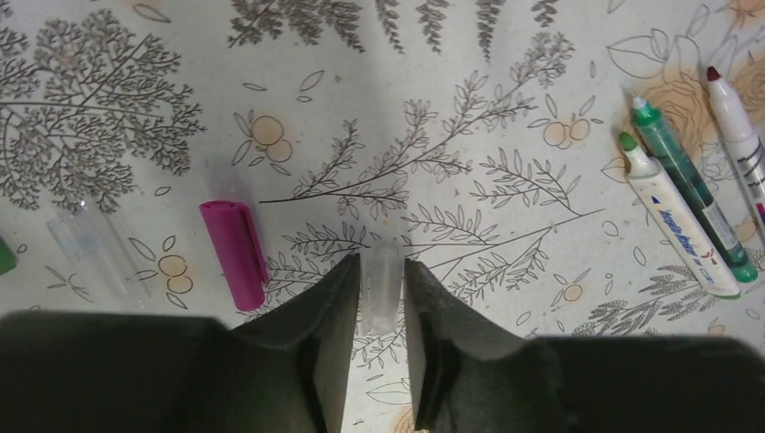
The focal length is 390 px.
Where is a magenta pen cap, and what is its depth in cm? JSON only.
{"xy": [226, 216], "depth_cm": 12.7}
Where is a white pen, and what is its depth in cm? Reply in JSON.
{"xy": [744, 148], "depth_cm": 15.4}
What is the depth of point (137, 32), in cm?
11.2
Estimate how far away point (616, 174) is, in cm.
15.8
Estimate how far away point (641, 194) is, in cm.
15.9
